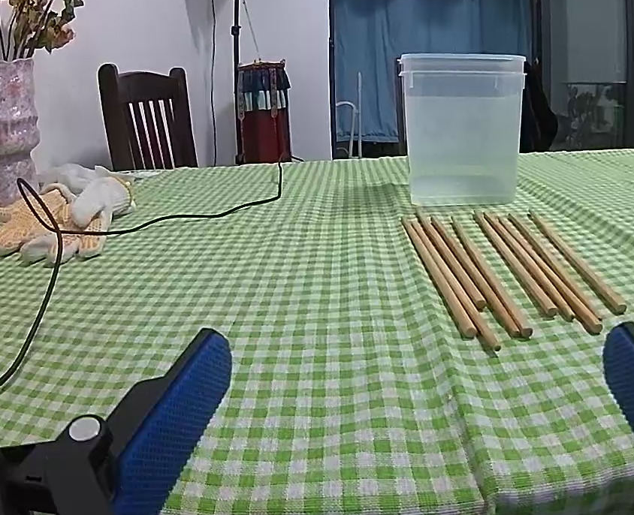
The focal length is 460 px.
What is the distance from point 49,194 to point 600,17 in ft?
8.526

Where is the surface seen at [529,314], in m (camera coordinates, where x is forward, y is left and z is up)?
(0.262, -0.129, -0.038)

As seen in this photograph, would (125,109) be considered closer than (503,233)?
No

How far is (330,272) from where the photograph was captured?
0.352 meters

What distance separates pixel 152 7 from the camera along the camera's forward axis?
1349 mm

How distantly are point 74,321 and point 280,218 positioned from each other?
26.4 cm

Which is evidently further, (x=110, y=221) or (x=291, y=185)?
(x=291, y=185)

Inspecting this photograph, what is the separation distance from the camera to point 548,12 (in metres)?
1.886

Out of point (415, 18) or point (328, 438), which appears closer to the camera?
point (328, 438)

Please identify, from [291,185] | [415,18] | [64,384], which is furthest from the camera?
[415,18]

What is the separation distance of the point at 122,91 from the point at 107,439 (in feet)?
3.222

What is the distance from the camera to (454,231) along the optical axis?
1.391ft

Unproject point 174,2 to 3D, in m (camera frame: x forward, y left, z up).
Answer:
(1.540, 0.601, 0.947)

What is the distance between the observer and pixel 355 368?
0.231m

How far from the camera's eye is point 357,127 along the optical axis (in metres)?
3.288

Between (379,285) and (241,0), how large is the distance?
1880mm

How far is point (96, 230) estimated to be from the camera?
457 mm

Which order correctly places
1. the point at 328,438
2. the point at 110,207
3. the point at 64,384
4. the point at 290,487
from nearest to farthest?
the point at 290,487 → the point at 328,438 → the point at 64,384 → the point at 110,207

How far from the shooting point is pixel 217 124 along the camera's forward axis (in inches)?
76.01

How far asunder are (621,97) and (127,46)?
2.451 metres

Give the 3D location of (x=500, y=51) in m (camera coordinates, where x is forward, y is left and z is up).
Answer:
(2.941, -1.308, 1.509)

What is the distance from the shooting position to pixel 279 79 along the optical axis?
180.5 cm

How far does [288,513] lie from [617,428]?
0.134 m
